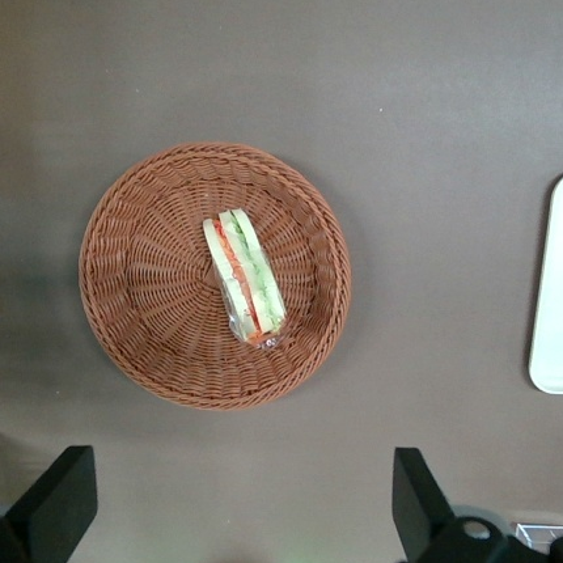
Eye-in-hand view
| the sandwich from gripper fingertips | 13.6 inches |
